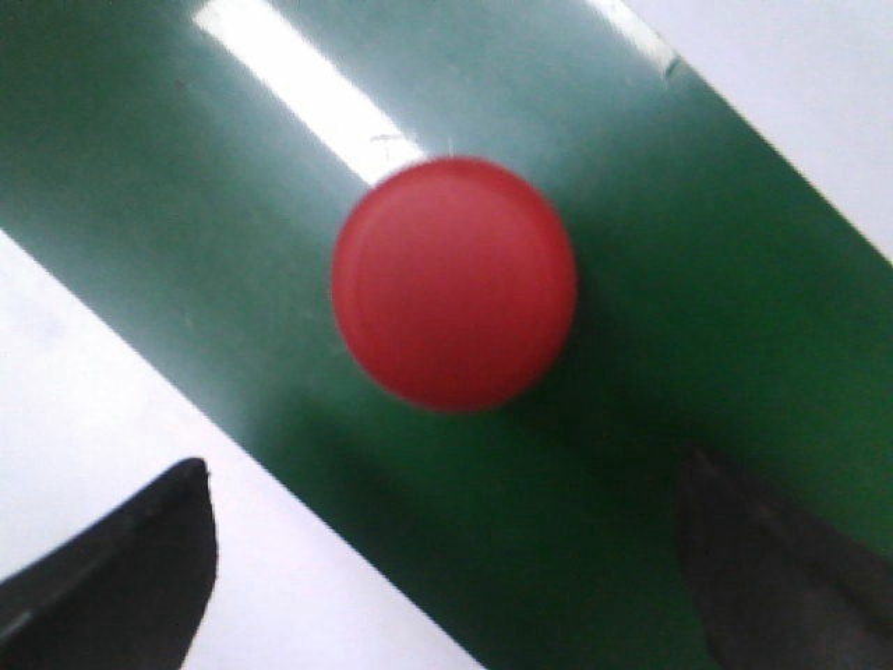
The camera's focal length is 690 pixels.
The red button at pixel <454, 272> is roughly 4.1 centimeters across.
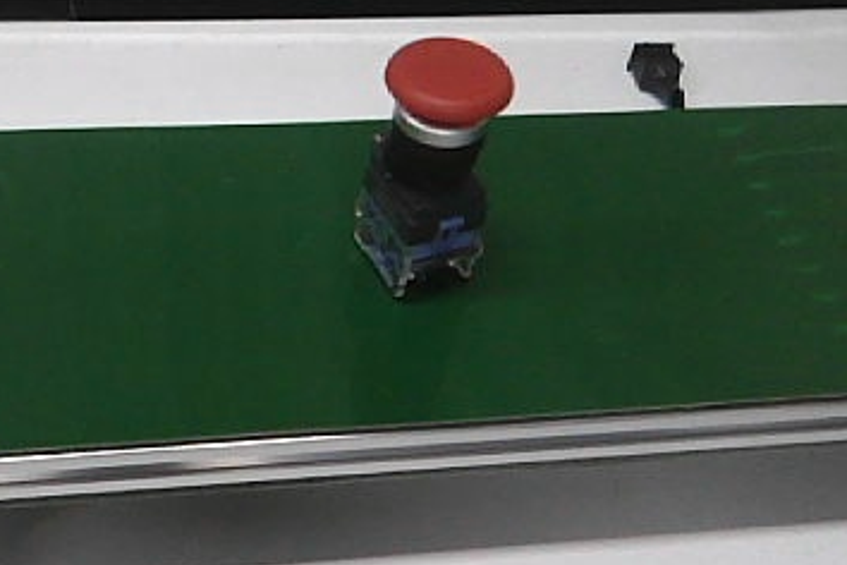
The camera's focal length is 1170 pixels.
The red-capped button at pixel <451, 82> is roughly 3.6 centimeters across.
